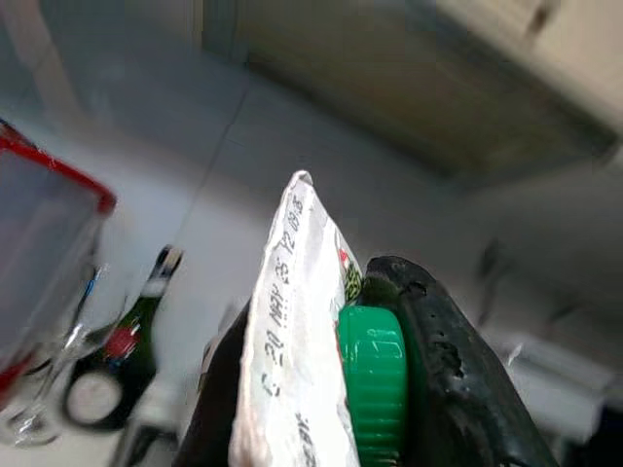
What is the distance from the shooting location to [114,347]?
467 millimetres

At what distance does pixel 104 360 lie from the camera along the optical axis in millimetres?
462

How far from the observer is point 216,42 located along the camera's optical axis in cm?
63.3

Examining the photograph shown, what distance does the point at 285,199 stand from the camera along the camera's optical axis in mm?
83

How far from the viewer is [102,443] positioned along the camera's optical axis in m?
0.444

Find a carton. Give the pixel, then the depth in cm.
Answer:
[293, 332], 6.1 cm

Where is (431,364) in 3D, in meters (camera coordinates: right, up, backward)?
(0.018, -0.020, -0.060)

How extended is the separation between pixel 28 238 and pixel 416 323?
16.87 inches

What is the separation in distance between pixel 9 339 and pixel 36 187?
0.151 m

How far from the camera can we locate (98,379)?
1.513ft

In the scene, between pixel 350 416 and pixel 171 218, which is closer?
pixel 350 416

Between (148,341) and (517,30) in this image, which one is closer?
(517,30)

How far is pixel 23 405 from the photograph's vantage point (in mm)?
435

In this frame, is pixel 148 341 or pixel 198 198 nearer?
pixel 148 341

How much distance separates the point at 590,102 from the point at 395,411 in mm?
419

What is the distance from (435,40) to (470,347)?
1.307 feet

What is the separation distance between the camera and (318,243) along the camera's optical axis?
8.3cm

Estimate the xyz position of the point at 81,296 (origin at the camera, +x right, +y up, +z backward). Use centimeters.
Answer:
(-27.4, -7.9, -46.6)
